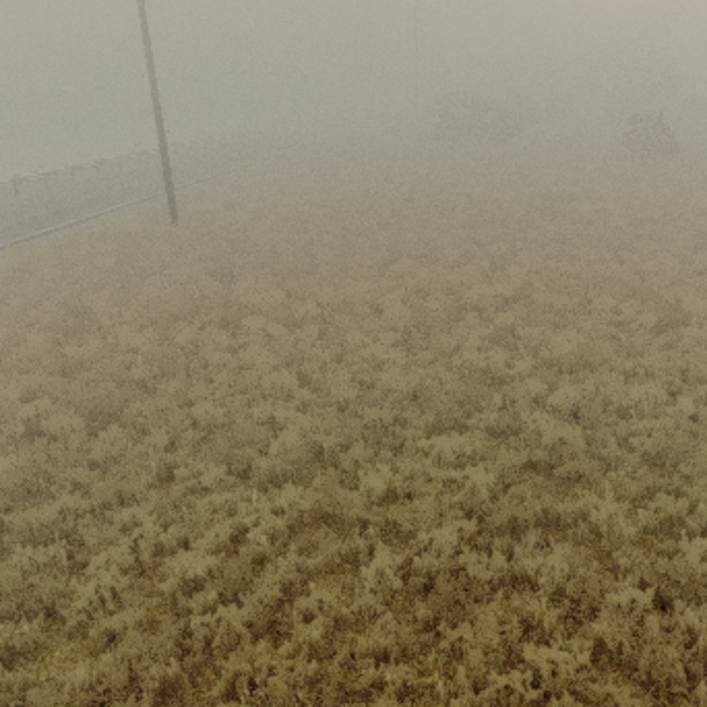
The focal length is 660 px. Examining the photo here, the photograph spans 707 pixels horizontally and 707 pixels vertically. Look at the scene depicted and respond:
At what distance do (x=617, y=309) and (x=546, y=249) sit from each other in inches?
191

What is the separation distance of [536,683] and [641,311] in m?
9.72

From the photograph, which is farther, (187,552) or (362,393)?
(362,393)

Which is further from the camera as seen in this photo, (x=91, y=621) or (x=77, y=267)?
(x=77, y=267)

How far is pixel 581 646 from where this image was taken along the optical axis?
698cm

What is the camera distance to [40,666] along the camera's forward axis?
821 cm

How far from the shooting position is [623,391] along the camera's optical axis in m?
11.4

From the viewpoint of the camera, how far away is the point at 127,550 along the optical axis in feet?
29.6

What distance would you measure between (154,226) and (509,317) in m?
17.7

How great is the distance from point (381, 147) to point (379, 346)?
3352 centimetres

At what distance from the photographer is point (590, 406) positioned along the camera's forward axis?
11.7m

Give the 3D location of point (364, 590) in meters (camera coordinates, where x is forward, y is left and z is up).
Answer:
(8.09, -0.20, -2.69)

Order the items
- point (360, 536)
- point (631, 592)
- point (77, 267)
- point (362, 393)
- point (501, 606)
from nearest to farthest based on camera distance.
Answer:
point (631, 592) < point (501, 606) < point (360, 536) < point (362, 393) < point (77, 267)

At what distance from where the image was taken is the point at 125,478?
1059cm

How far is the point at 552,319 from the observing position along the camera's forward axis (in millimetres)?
14666

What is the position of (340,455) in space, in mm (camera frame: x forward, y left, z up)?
(10191, 123, -1462)

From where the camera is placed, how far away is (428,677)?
7289mm

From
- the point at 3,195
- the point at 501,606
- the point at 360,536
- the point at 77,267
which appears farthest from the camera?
the point at 3,195

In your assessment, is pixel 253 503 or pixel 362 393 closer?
pixel 253 503

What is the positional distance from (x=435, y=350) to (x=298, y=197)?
59.4 ft

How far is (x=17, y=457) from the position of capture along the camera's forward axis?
1137 centimetres

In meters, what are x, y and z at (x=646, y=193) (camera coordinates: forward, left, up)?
(25.96, -12.42, 6.79)
